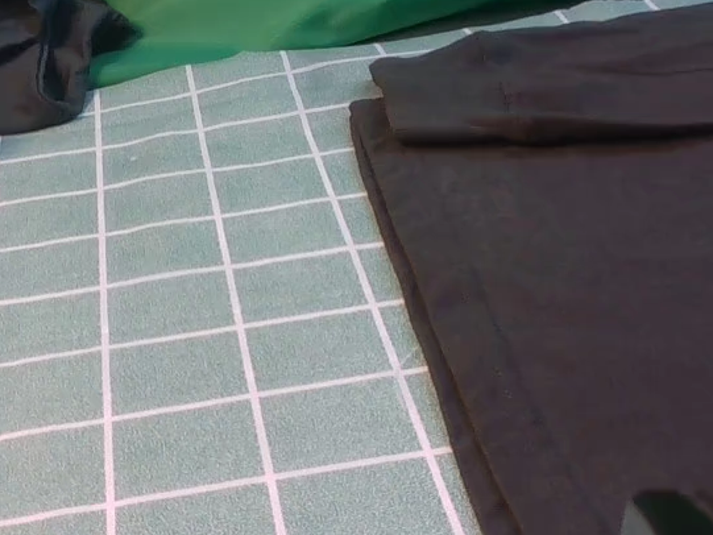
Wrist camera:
Prompt: If you measured straight from pixel (x=46, y=501) to pixel (x=112, y=166) with a ruler, what would you get?
a) 32 cm b) 77 cm c) 50 cm d) 21 cm
Response: d

Prompt: please estimate depth for pixel (x=465, y=53)
a) 57 cm b) 21 cm c) 35 cm
Response: a

Prompt: I need the actual distance from pixel (x=465, y=53) to pixel (x=513, y=463), not the on-screen one.
a) 53 cm b) 28 cm c) 15 cm d) 99 cm
Response: b

Prompt: camera to pixel (x=37, y=141) distance pls
a) 55 cm b) 36 cm
Response: a

Prompt: Pixel (x=112, y=166): less than 100 cm from camera?
a) Yes b) No
Response: a

Prompt: Out of pixel (x=513, y=463) and pixel (x=585, y=129), which one is the farther away?
a) pixel (x=585, y=129) b) pixel (x=513, y=463)
Response: a

